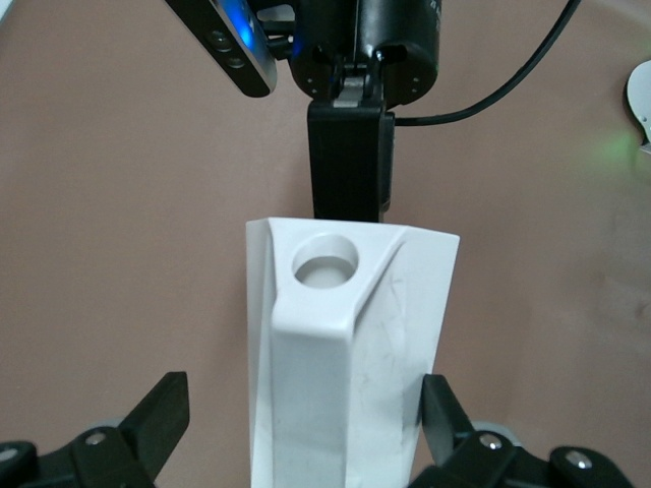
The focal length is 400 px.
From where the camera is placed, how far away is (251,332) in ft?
0.487

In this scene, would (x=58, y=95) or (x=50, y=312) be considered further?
(x=58, y=95)

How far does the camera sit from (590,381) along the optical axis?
0.591m

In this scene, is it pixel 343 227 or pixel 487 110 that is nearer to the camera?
pixel 343 227

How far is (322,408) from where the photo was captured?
12.8cm

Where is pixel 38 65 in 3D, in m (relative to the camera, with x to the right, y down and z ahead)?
(-0.395, -0.249, 0.532)

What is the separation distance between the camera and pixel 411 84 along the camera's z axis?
21.1 cm

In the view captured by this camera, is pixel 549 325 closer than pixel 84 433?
No

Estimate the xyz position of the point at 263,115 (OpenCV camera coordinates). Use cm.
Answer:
(-9.4, -19.4, 57.2)

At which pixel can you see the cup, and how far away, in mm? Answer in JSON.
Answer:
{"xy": [346, 356], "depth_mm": 120}

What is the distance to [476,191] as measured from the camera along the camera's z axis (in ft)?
2.000

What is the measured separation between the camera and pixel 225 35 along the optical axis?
0.184 m

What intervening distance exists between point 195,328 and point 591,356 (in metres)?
0.585

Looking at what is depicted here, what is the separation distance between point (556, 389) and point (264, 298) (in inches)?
23.85

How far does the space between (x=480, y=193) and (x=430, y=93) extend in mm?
178

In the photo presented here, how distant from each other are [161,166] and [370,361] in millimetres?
493

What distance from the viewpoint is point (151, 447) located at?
4.73 inches

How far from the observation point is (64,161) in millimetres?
519
